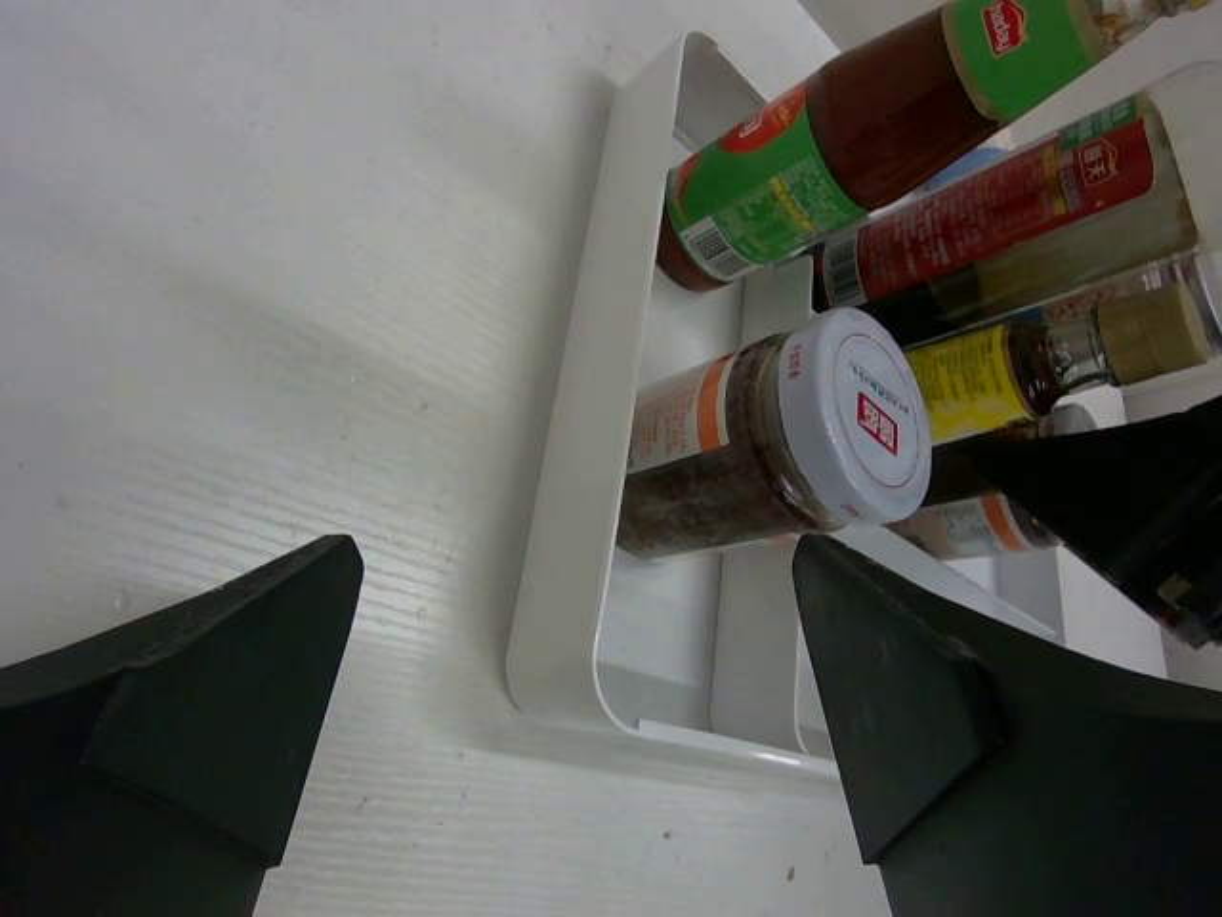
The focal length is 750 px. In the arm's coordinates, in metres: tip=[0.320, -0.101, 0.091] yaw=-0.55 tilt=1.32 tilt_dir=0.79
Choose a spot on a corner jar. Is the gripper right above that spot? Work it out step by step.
Corner jar: pixel (715, 459)
Spot straight below the gripper: (391, 602)
Gap right in the image ≈ 0.063 m
Gap up in the image ≈ 0.039 m
Image right, in the arm's axes = (cos(yaw), sin(yaw)) = (cos(-0.55), sin(-0.55)) = (0.853, -0.523)
Image up, in the arm's axes = (-sin(yaw), cos(yaw)) = (0.523, 0.853)
Move = gap right * image right + gap up * image up = 0.063 * (0.853, -0.523) + 0.039 * (0.523, 0.853) = (0.074, 0.000) m
New position = tip + move = (0.320, -0.101) + (0.074, 0.000) = (0.394, -0.101) m
Length of the move = sqrt(0.074^2 + 0.000^2) = 0.074 m
Lined up (within 0.02 m)? 0.074 >= 0.02, so no
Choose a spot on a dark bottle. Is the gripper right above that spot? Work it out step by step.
Dark bottle: pixel (993, 201)
Spot straight below the gripper: (391, 602)
Gap right in the image ≈ 0.174 m
Gap up in the image ≈ 0.157 m
Image right, in the arm's axes = (cos(yaw), sin(yaw)) = (cos(-0.55), sin(-0.55)) = (0.853, -0.523)
Image up, in the arm's axes = (-sin(yaw), cos(yaw)) = (0.523, 0.853)
Move = gap right * image right + gap up * image up = 0.174 * (0.853, -0.523) + 0.157 * (0.523, 0.853) = (0.231, 0.043) m
New position = tip + move = (0.320, -0.101) + (0.231, 0.043) = (0.551, -0.058) m
Length of the move = sqrt(0.231^2 + 0.043^2) = 0.235 m
Lined up (within 0.02 m)? 0.235 >= 0.02, so no
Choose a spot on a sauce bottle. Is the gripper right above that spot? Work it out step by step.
Sauce bottle: pixel (839, 144)
Spot straight below the gripper: (391, 602)
Gap right in the image ≈ 0.094 m
Gap up in the image ≈ 0.148 m
Image right, in the arm's axes = (cos(yaw), sin(yaw)) = (cos(-0.55), sin(-0.55)) = (0.853, -0.523)
Image up, in the arm's axes = (-sin(yaw), cos(yaw)) = (0.523, 0.853)
Move = gap right * image right + gap up * image up = 0.094 * (0.853, -0.523) + 0.148 * (0.523, 0.853) = (0.158, 0.077) m
New position = tip + move = (0.320, -0.101) + (0.158, 0.077) = (0.478, -0.024) m
Length of the move = sqrt(0.158^2 + 0.077^2) = 0.176 m
Lined up (within 0.02 m)? 0.176 >= 0.02, so no
